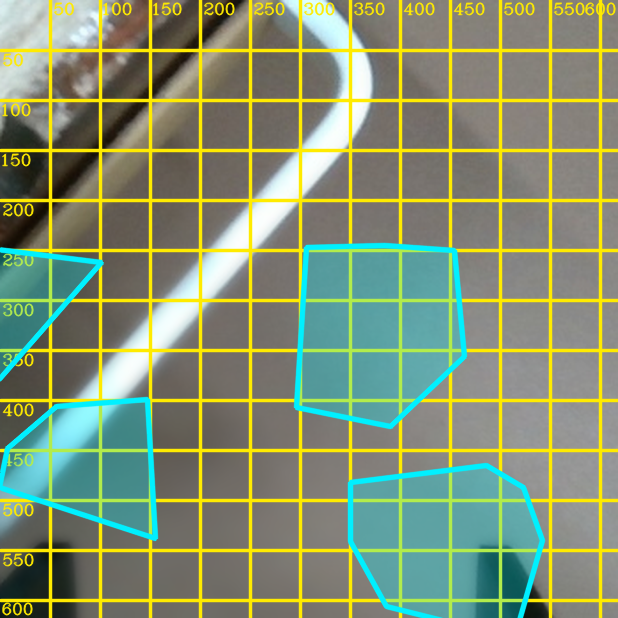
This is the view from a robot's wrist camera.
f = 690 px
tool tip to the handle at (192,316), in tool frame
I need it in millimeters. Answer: left: 15 mm; up: 66 mm; back: 21 mm
